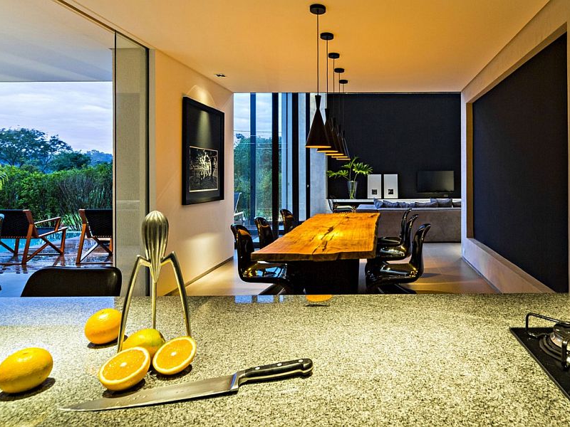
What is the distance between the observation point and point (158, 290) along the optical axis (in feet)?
17.0

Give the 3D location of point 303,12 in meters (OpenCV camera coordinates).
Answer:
(0.15, -1.65, 3.78)

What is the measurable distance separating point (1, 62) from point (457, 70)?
549cm

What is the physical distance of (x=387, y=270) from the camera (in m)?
3.89

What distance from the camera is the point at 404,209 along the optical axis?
8.99 metres

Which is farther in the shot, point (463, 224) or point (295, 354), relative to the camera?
point (463, 224)

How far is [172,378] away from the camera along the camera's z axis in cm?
90

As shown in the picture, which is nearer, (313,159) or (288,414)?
(288,414)

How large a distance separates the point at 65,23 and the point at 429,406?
4.42 m

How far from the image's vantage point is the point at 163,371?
0.90 metres

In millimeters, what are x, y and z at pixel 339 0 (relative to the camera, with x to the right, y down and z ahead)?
(416, -1632, 3534)

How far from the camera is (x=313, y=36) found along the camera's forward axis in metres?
4.42

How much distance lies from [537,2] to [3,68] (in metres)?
5.71

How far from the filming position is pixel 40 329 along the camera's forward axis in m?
1.23

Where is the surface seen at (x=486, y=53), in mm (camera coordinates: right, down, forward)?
(2214, -1754, 5073)

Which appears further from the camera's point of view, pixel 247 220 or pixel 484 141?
pixel 247 220

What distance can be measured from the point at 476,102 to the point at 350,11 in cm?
382

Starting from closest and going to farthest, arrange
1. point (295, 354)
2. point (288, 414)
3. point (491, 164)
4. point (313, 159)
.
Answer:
point (288, 414), point (295, 354), point (491, 164), point (313, 159)

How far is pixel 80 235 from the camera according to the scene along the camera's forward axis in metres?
5.88

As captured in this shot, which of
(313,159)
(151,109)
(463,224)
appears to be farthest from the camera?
(313,159)

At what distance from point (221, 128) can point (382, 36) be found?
313 centimetres

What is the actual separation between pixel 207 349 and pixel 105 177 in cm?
492

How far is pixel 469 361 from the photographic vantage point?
3.21 feet
